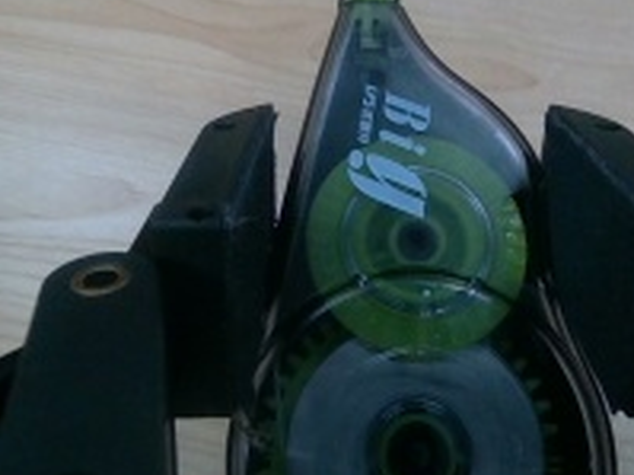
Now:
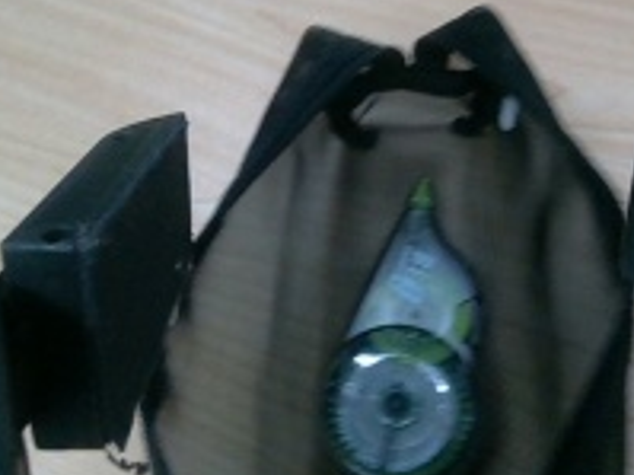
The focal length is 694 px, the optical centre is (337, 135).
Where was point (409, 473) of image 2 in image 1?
out of view
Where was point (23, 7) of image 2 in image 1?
out of view
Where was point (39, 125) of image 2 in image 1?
out of view
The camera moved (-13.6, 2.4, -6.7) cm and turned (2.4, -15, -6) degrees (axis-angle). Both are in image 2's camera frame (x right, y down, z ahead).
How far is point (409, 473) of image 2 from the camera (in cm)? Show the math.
In image 1: out of view, so can't triangulate
Depth ≈ 19.0 cm
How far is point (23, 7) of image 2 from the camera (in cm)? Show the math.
In image 1: out of view, so can't triangulate
Depth ≈ 35.2 cm
